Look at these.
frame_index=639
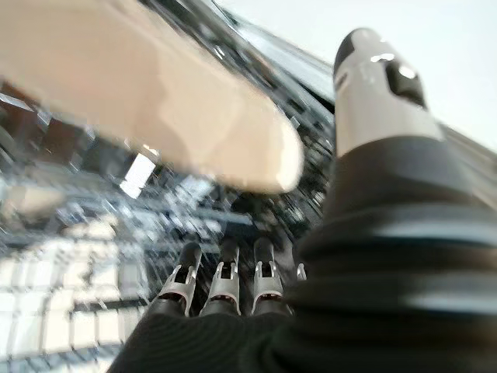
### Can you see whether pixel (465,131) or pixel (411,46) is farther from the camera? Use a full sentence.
When pixel (465,131) and pixel (411,46) are compared by camera distance, the farther is pixel (411,46).

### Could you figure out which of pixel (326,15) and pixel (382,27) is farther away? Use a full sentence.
Depth comparison of pixel (326,15) and pixel (382,27): the farther is pixel (326,15).

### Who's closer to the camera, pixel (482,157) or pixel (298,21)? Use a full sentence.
In the comparison between pixel (482,157) and pixel (298,21), the closer to the camera is pixel (482,157).

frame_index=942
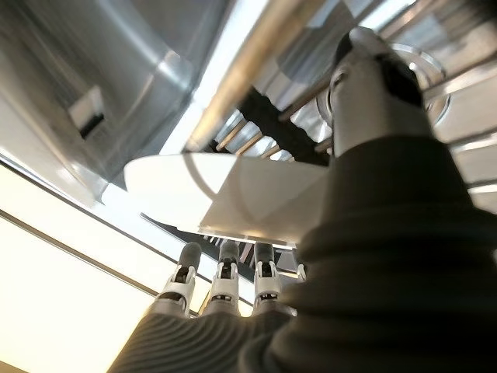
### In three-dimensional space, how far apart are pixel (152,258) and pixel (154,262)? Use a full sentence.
From pixel (152,258) to pixel (154,262) it is 0.8 cm.

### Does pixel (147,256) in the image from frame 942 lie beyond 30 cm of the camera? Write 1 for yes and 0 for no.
1

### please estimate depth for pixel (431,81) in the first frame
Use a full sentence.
Pixel (431,81) in the first frame appears at a camera distance of 19.6 cm.

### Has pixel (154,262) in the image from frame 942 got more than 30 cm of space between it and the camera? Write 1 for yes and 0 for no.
1

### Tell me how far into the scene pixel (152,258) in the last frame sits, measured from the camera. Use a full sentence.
The camera sees pixel (152,258) in the last frame at a depth of 40.8 cm.

